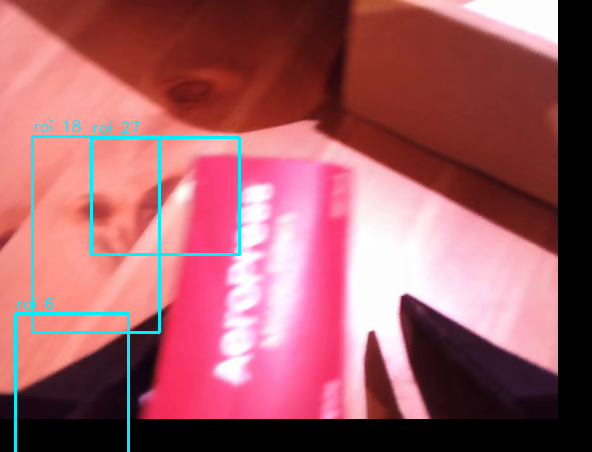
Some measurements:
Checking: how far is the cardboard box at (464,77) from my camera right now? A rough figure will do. 141 mm
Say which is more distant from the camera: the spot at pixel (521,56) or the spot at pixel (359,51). The spot at pixel (359,51)
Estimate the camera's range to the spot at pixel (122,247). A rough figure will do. 174 mm
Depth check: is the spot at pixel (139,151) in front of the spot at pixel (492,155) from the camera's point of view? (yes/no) No
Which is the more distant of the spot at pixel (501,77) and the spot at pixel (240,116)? The spot at pixel (240,116)
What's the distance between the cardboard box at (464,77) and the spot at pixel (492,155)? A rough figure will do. 38 mm
